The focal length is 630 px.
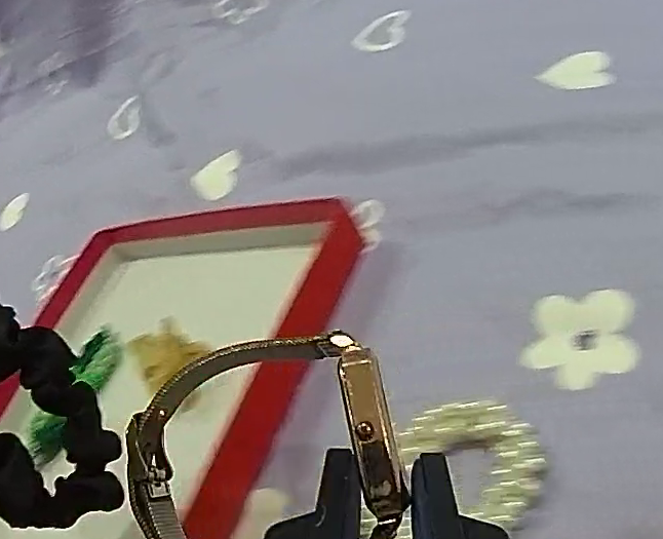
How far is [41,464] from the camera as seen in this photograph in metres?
0.318

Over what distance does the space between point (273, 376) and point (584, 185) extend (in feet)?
0.501

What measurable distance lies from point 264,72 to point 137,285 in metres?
0.175

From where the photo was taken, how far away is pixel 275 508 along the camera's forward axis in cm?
22.8

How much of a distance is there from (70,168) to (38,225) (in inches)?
2.31

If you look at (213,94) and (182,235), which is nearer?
(182,235)

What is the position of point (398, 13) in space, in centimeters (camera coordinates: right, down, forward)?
(4.2, -16.8, 38.8)

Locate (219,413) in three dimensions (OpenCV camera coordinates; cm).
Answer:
(-5.1, 6.5, 27.9)

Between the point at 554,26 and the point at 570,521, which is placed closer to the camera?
the point at 570,521

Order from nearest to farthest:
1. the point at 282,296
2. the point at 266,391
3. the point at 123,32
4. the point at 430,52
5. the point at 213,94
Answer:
the point at 266,391 → the point at 282,296 → the point at 430,52 → the point at 213,94 → the point at 123,32

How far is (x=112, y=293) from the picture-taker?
1.318 feet

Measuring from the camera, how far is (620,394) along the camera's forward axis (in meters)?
0.192

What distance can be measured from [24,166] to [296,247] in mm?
383

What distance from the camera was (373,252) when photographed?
298 mm

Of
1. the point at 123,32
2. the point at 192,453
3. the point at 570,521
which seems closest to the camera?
the point at 570,521

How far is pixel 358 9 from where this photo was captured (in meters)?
0.411

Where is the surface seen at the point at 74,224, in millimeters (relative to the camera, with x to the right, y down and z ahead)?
(-203, -37, 470)

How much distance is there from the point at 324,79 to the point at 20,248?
294 mm

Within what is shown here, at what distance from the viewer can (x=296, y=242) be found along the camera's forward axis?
1.080ft

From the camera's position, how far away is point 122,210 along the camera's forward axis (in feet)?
1.472

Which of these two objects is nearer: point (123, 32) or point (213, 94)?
point (213, 94)

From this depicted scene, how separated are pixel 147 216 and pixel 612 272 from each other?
319mm

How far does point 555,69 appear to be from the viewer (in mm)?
301
